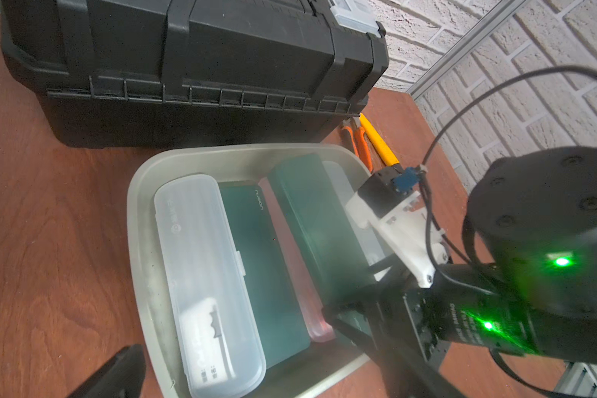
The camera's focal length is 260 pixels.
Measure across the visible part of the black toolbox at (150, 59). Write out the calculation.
Real span ≈ 39.1 cm
Edges: (5, 59), (387, 59)
Span in the image = 387 - 5 = 382 px
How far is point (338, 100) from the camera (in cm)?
35.8
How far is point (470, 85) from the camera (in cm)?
67.7
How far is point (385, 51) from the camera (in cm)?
33.7
